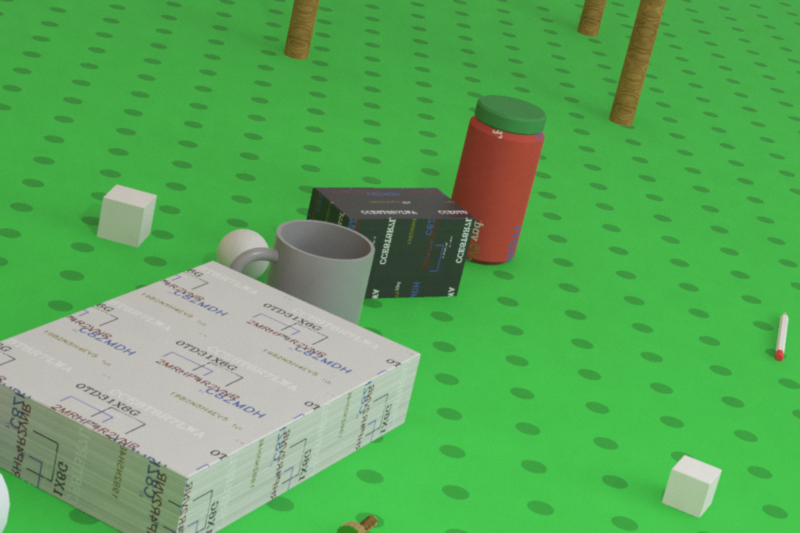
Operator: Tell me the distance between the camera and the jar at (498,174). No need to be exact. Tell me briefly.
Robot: 6 ft or so.
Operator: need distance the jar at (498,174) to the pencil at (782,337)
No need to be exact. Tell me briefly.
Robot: Around 1 ft.
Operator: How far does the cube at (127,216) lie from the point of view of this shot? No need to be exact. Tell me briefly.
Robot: Approximately 5 ft.
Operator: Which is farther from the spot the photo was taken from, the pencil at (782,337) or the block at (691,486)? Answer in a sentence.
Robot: The pencil sits farther back.
